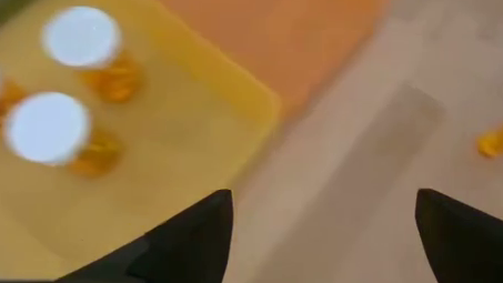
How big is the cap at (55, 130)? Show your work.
True size ≈ 4.8 cm
Edge pixels: (9, 115), (86, 140)
Apparent size = √((86 - 9)² + (140 - 115)²) = 81 px
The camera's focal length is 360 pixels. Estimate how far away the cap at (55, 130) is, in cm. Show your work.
Depth = focal length × true size / apparent size = 360 × 4.8 / 81 = 21.3 cm
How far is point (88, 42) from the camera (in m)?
0.235
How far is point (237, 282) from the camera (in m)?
0.265
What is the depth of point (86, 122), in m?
0.222
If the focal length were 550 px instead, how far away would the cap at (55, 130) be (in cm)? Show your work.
Depth = focal length × true size / apparent size = 550 × 4.8 / 81 = 32.6 cm
